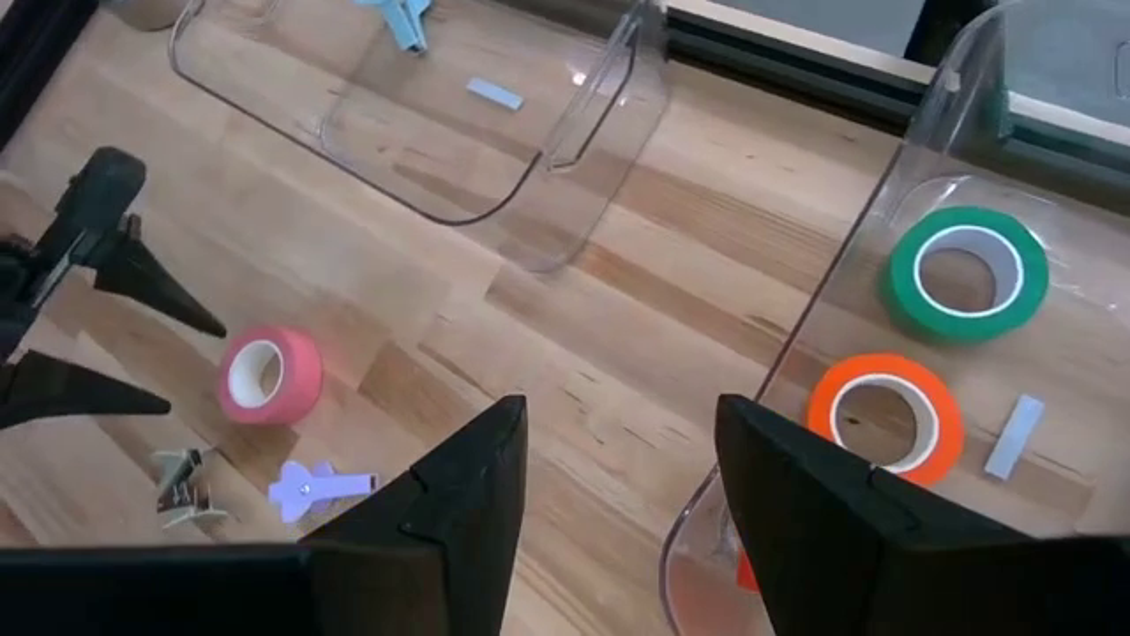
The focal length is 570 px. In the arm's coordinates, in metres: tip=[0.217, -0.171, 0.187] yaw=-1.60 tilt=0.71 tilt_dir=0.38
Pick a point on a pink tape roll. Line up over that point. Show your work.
Pink tape roll: at (256, 405)
Where the gripper would land: (722, 456)
Error right in the picture ≈ -0.275 m
Error up in the picture ≈ 0.032 m
Picture right, in the arm's axes = (cos(yaw), sin(yaw)) = (cos(-1.60), sin(-1.60)) = (-0.029, -1.000)
Picture up, in the arm's axes = (-sin(yaw), cos(yaw)) = (1.000, -0.029)
Move = error right · picture right + error up · picture up = -0.275 · (-0.029, -1.000) + 0.032 · (1.000, -0.029) = (0.040, 0.274) m
Target = tip + move = (0.217, -0.171) + (0.040, 0.274) = (0.257, 0.103) m
Length of the move = √(0.040² + 0.274²) = 0.277 m
Already lined up (within 0.02 m)? 0.277 ≥ 0.02, so no
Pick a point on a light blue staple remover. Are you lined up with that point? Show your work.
Light blue staple remover: at (414, 41)
Where the gripper would land: (722, 456)
Error right in the picture ≈ -0.182 m
Error up in the picture ≈ 0.275 m
Picture right, in the arm's axes = (cos(yaw), sin(yaw)) = (cos(-1.60), sin(-1.60)) = (-0.029, -1.000)
Picture up, in the arm's axes = (-sin(yaw), cos(yaw)) = (1.000, -0.029)
Move = error right · picture right + error up · picture up = -0.182 · (-0.029, -1.000) + 0.275 · (1.000, -0.029) = (0.280, 0.174) m
Target = tip + move = (0.217, -0.171) + (0.280, 0.174) = (0.497, 0.003) m
Length of the move = √(0.280² + 0.174²) = 0.330 m
Lined up (within 0.02 m)? 0.330 ≥ 0.02, so no
